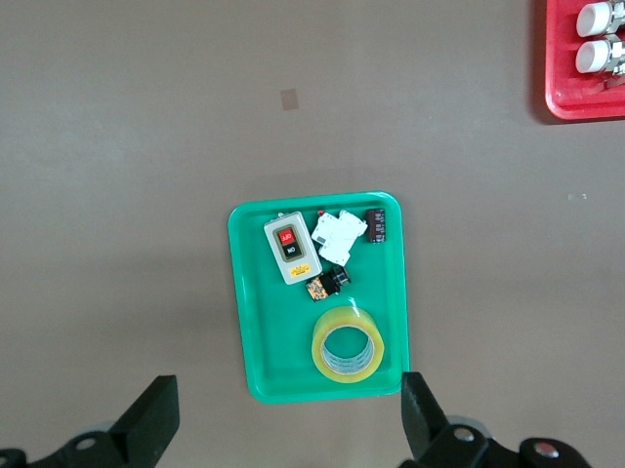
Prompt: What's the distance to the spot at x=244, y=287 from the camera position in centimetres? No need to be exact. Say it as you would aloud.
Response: Sixty centimetres.

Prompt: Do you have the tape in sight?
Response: Yep.

